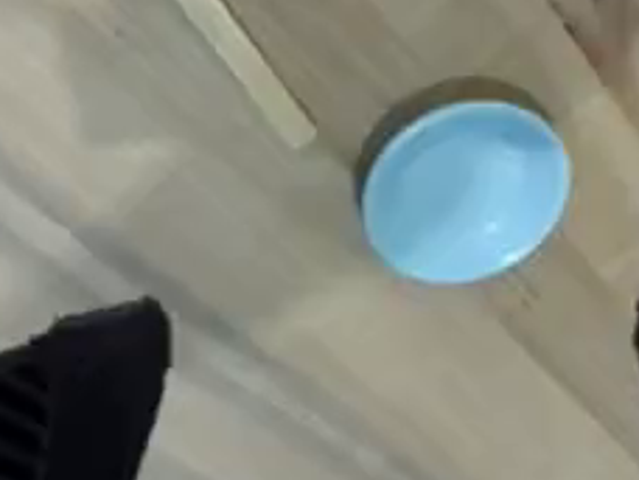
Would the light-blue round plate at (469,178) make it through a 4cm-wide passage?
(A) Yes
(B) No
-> B
